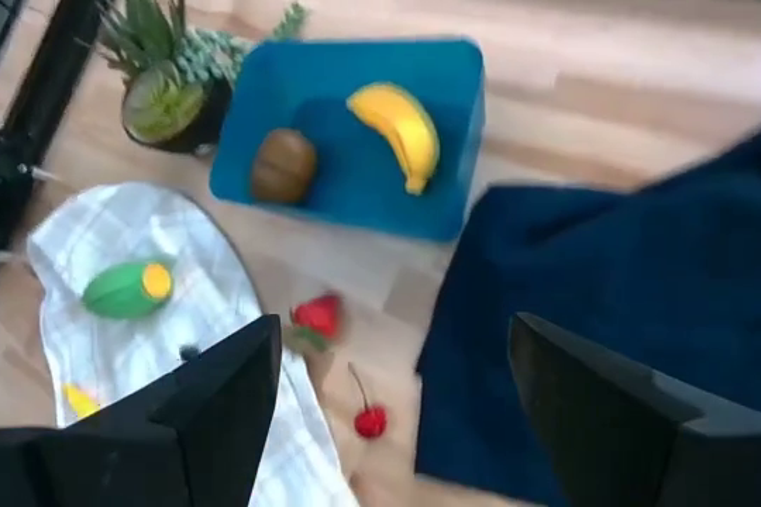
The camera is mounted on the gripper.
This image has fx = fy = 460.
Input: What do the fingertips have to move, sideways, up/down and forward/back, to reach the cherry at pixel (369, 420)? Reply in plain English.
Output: The cherry at pixel (369, 420) is 0.2cm left, 16.4cm down and 16.1cm forward.
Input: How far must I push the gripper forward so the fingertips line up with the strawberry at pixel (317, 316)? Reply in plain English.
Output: The strawberry at pixel (317, 316): 19.8cm.
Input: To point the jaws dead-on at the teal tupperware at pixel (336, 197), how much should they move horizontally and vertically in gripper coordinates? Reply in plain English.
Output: The alignment correction needed for the teal tupperware at pixel (336, 197) in the gripper's own frame is 2.9cm left and 3.3cm down.
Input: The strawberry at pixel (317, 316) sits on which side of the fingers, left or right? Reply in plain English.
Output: Should be left.
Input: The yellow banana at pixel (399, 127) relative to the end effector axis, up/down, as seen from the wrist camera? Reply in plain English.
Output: About 2.6cm up.
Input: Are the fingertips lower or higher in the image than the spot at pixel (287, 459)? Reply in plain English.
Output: The fingertips are higher in the image.
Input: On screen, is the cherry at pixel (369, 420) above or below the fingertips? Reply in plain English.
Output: In the photo, the cherry at pixel (369, 420) is below the fingertips.
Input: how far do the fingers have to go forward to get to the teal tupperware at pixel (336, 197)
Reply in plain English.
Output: Looks like 27.1cm.
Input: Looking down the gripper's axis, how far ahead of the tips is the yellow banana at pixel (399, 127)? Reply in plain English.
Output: 23.8cm from the fingertips.
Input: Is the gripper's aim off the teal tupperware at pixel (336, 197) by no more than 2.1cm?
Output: no
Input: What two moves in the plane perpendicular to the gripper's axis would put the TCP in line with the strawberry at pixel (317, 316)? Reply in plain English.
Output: To center the strawberry at pixel (317, 316) on the tool axis, the gripper moves 3.9cm left and 10.2cm down.
